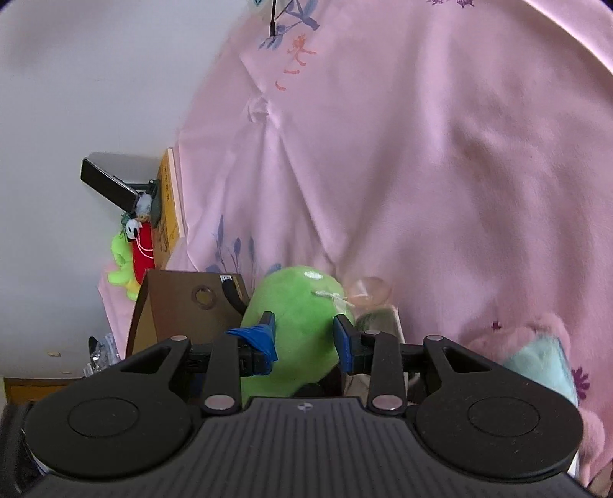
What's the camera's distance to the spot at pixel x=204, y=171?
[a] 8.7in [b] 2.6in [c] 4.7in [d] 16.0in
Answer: d
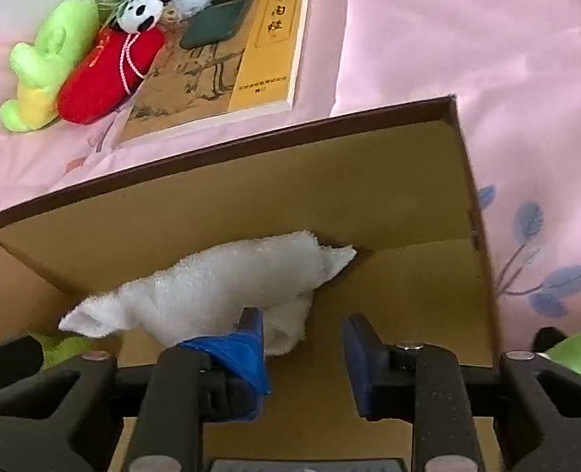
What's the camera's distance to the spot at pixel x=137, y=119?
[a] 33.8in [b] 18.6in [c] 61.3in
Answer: b
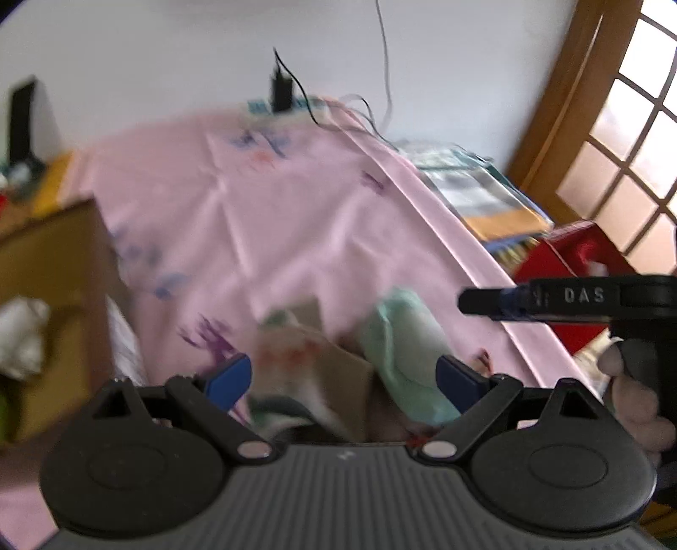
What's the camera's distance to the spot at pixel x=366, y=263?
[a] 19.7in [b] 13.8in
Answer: b
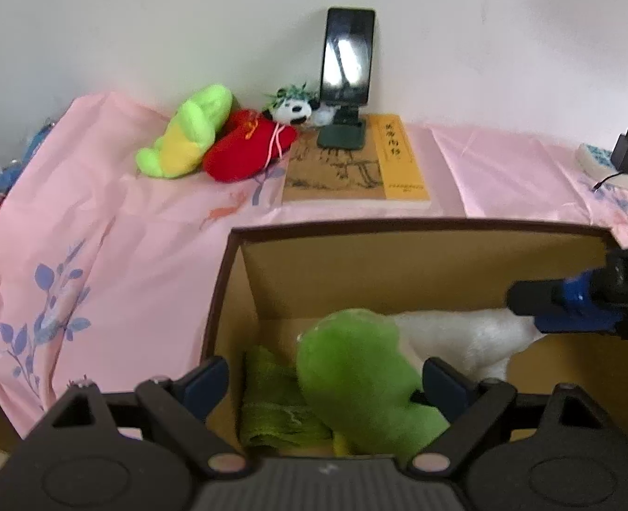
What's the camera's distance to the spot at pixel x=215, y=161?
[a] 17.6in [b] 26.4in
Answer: a
